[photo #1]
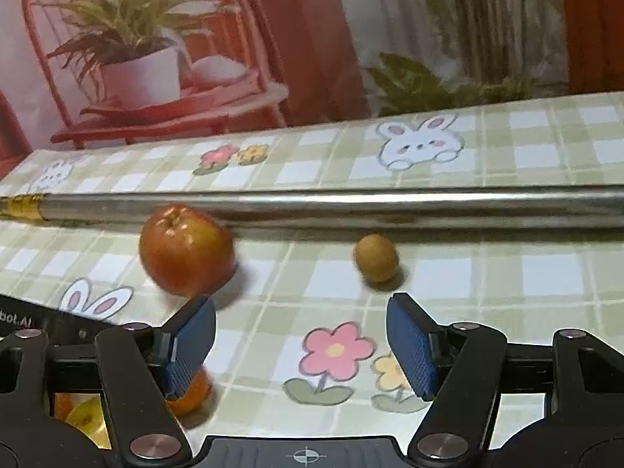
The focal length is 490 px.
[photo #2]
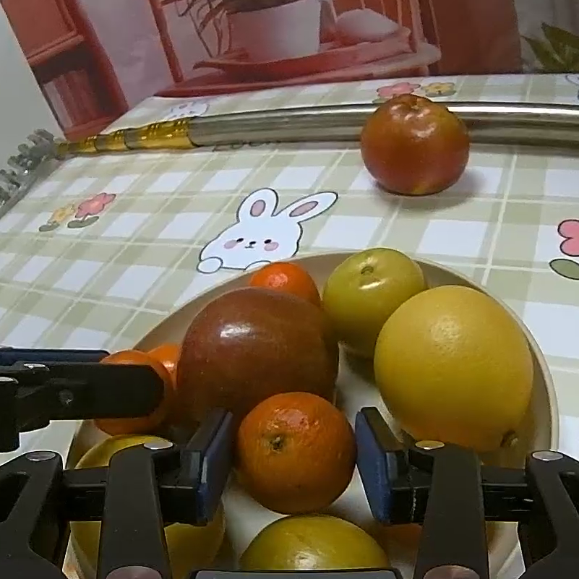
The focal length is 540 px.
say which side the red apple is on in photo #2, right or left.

Right

